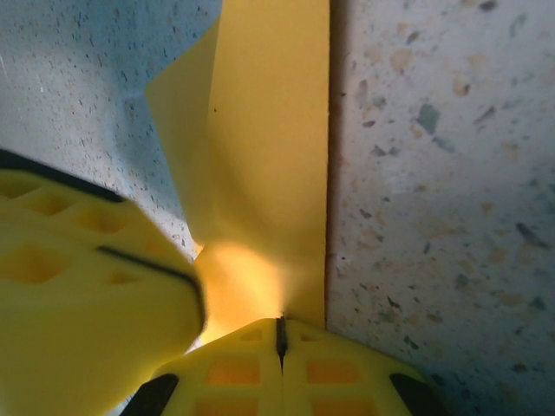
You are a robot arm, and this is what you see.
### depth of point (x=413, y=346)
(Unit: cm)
6.5 centimetres

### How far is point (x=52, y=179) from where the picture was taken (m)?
0.086 metres

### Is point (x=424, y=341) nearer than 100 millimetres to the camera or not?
yes

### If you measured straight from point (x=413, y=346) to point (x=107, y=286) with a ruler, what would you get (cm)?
5.8 centimetres

